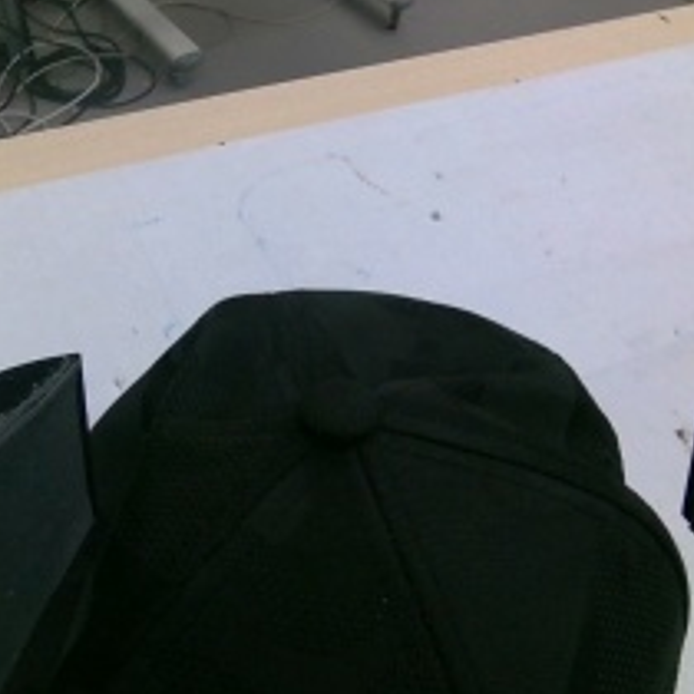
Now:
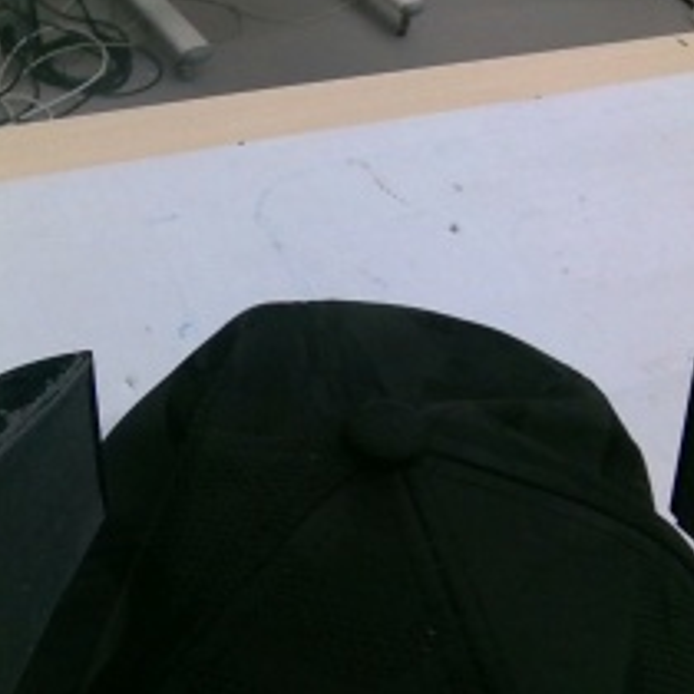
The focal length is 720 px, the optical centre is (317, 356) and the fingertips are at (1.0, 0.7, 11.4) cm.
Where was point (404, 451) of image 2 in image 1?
[357, 428]
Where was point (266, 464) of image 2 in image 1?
[224, 448]
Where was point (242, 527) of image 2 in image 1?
[201, 509]
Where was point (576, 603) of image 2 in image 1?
[530, 568]
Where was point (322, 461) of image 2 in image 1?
[277, 442]
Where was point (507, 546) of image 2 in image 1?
[460, 516]
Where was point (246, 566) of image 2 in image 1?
[204, 546]
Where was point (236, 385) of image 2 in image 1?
[200, 374]
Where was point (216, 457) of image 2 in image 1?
[176, 444]
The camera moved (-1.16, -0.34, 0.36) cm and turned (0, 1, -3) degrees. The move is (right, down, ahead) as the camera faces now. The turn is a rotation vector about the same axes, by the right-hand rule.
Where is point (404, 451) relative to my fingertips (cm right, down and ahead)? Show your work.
Same point in image 1: (357, 428)
Lens distortion: small
Corrected for the turn = (357, 428) rotated by (0, -1, 3) degrees = (341, 430)
Disparity in x = 341 − 404 = -63 px
Pixels from centre = 341 − 317 = 24 px
Depth = (focal length × move right − pixels from centre × move ahead) / disparity = (720 × (-1.16) − 24 × 0.36) / (-63) = (-835.2 − 8.64) / (-63) = -843.84 / (-63) = 13.4 cm
Right of the camera = (x − centre x) × depth / focal length = (404 − 317) × 13.4 / 720 = 1.6 cm
Down from the camera = (y − centre y) × depth / focal length = (451 − 356) × 13.4 / 720 = 1.8 cm
Offset = (right, down, depth) − fingertips = (1.6, 1.8, 13.4) − (1.0, 0.7, 11.4) = (0.6, 1.1, 2.0) cm
Between the fingers? no
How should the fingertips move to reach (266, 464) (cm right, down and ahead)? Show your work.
Same point in image 1: (224, 448)
Lens distortion: small
Corrected for the turn = (224, 448) rotated by (0, -1, 3) degrees = (206, 443)
Disparity in x = 206 − 266 = -60 px
Pixels from centre = 206 − 317 = -111 px
Depth = (focal length × move right − pixels from centre × move ahead) / disparity = (720 × (-1.16) − (-111) × 0.36) / (-60) = (-835.2 − (-39.96)) / (-60) = -795.24 / (-60) = 13.3 cm
Right of the camera = (x − centre x) × depth / focal length = (266 − 317) × 13.3 / 720 = -0.9 cm
Down from the camera = (y − centre y) × depth / focal length = (464 − 356) × 13.3 / 720 = 2.0 cm
Offset = (right, down, depth) − fingertips = (-0.9, 2.0, 13.3) − (1.0, 0.7, 11.4) = (-1.9, 1.3, 1.9) cm
Between the fingers? maybe
